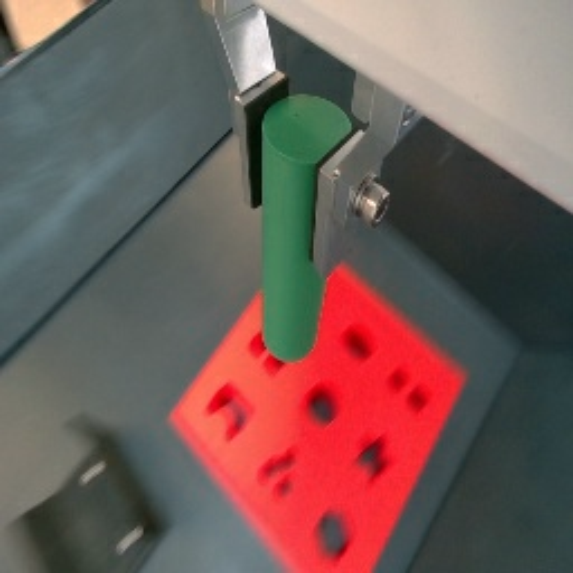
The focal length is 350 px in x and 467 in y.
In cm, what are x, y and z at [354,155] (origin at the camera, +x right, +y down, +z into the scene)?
(2.4, -3.1, 11.1)

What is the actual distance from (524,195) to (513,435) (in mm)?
193

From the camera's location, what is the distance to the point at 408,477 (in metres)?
0.351

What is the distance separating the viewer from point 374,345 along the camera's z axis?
0.400m

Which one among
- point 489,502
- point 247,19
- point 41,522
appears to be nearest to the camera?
point 247,19

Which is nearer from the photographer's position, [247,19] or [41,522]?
[247,19]

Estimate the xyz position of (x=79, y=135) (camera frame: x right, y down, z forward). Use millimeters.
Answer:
(-284, -161, 490)

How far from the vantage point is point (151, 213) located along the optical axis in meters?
0.544

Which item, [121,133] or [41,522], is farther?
[121,133]

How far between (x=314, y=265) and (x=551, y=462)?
0.346 metres

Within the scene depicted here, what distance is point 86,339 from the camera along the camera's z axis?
478 millimetres

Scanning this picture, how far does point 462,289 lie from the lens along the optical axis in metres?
0.461

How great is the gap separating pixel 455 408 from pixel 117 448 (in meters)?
0.413

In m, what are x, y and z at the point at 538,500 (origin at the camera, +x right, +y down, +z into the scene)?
(0.244, 0.152, 0.327)

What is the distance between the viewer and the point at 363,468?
35.7 cm

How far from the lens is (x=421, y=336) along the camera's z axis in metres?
0.452

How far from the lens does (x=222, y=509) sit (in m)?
0.397

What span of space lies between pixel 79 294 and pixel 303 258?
46.5 centimetres

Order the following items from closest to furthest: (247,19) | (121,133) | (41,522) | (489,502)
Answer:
(247,19) < (489,502) < (41,522) < (121,133)

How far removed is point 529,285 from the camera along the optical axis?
390mm

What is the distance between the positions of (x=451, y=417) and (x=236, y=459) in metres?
0.256

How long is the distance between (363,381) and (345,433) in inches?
1.86

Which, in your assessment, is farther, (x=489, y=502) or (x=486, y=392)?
(x=486, y=392)
